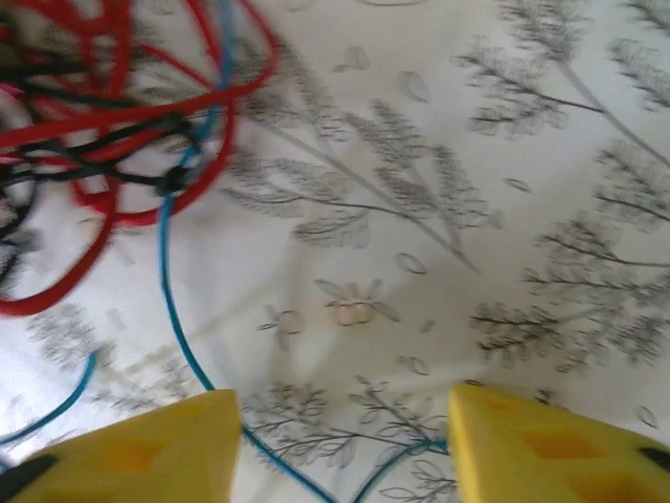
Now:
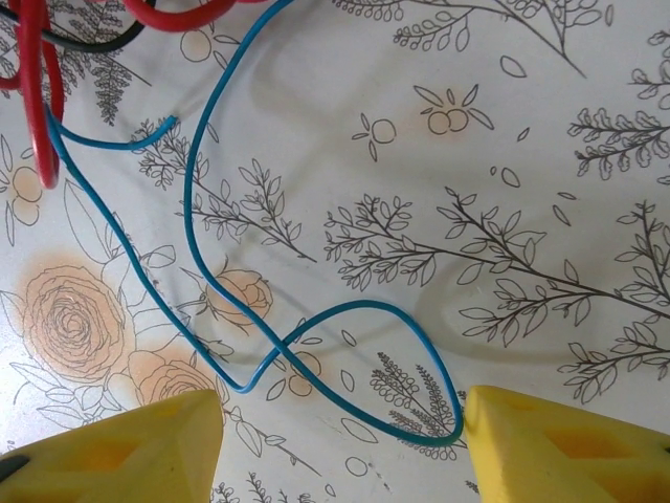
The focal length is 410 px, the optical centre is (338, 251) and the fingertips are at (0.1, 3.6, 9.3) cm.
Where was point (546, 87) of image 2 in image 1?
[445, 283]
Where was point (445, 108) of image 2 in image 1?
[350, 301]
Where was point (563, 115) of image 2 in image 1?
[464, 309]
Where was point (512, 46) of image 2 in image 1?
[410, 244]
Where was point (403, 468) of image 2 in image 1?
out of view
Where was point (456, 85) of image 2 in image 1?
[360, 279]
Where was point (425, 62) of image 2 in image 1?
[327, 257]
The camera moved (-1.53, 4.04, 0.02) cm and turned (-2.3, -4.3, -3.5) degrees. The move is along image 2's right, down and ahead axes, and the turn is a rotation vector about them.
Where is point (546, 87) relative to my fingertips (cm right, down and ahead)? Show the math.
Same point in image 1: (445, 283)
Lens distortion: small
Corrected for the turn = (445, 283) rotated by (2.3, 4.3, 3.5) degrees = (477, 275)
Disparity in y = 275 - 87 = 188 px
Pixels from centre = 275 - 251 = 24 px
Depth = (focal length * move down - pixels from centre * move ahead) / disparity = (410 * 4.04 - 24 * 0.02) / 188 = (1656.4 - 0.48) / 188 = 1655.92 / 188 = 8.8 cm
Right of the camera = (x - centre x) * depth / focal length = (546 - 338) * 8.8 / 410 = 4.5 cm
Down from the camera = (y - centre y) * depth / focal length = (87 - 251) * 8.8 / 410 = -3.5 cm
Offset = (right, down, depth) - fingertips = (4.5, -3.5, 8.8) - (0.1, 3.6, 9.3) = (4.4, -7.1, -0.5) cm
Would the fingertips close on that exact spot? no
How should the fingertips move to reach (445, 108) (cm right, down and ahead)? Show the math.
Same point in image 1: (350, 301)
Lens distortion: small
Corrected for the turn = (350, 301) rotated by (2.3, 4.3, 3.5) degrees = (378, 286)
Disparity in y = 286 - 108 = 178 px
Pixels from centre = 286 - 251 = 35 px
Depth = (focal length * move down - pixels from centre * move ahead) / disparity = (410 * 4.04 - 35 * 0.02) / 178 = (1656.4 - 0.7) / 178 = 1655.7 / 178 = 9.3 cm
Right of the camera = (x - centre x) * depth / focal length = (445 - 338) * 9.3 / 410 = 2.4 cm
Down from the camera = (y - centre y) * depth / focal length = (108 - 251) * 9.3 / 410 = -3.2 cm
Offset = (right, down, depth) - fingertips = (2.4, -3.2, 9.3) - (0.1, 3.6, 9.3) = (2.3, -6.8, 0.0) cm
Would the fingertips close on that exact spot? no
